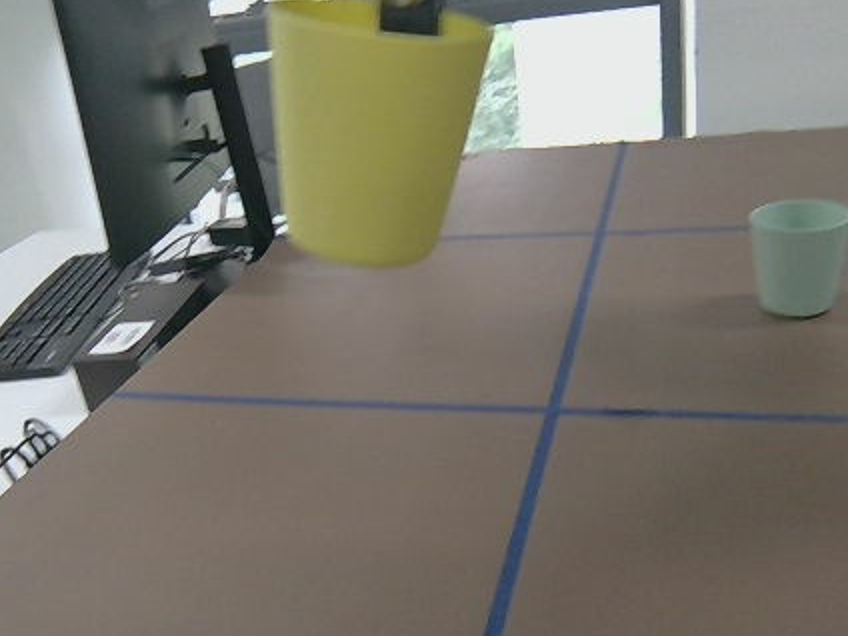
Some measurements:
Input: In the real world, how long is the green cup? Roughly is fine. Don't use digits.
Output: Ten centimetres.
Input: i need the depth for the green cup
Roughly is fine. Don't use digits.
Output: Seventy-five centimetres.
